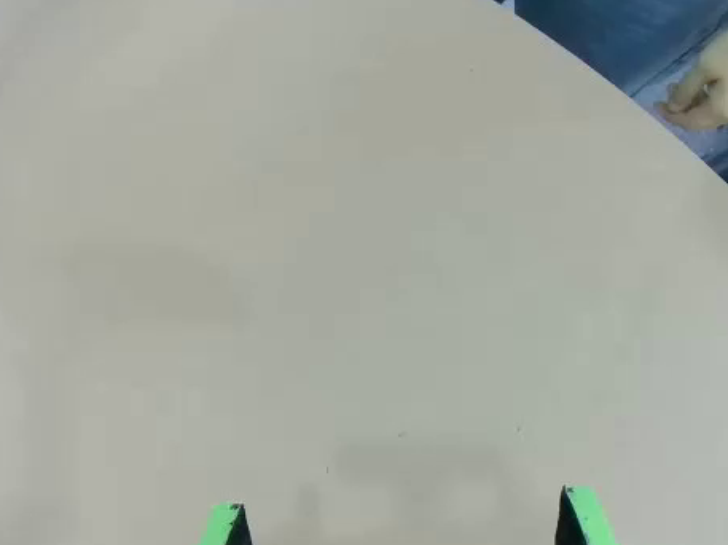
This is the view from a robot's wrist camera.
The distance between the lens and point (407, 273) is 29.2cm.
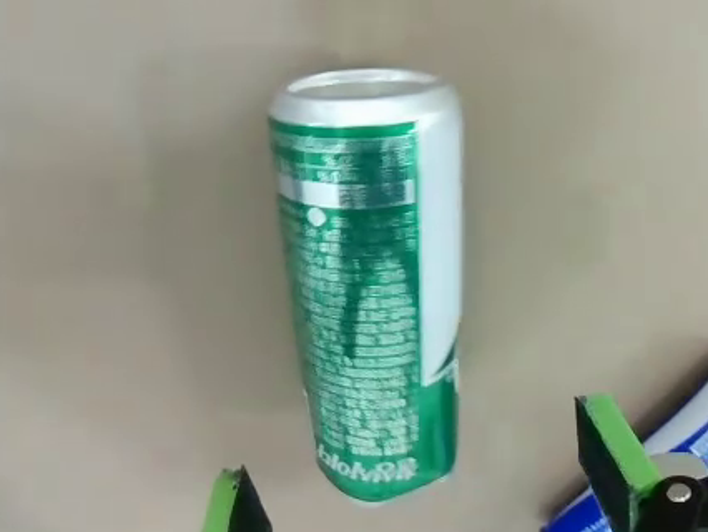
The distance between the lens and point (162, 250) is 20.2cm.
